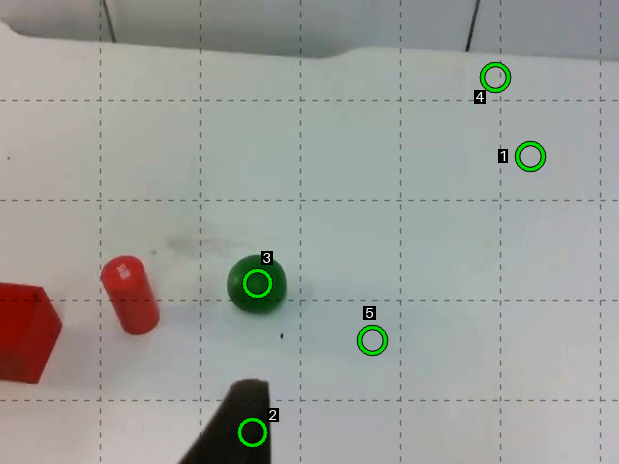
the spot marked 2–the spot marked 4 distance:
65.1cm.
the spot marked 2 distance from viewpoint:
9.0cm.
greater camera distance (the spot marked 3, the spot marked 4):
The spot marked 4.
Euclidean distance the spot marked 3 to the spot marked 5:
9.4cm.
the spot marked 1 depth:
60.2cm.
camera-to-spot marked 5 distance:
47.1cm.
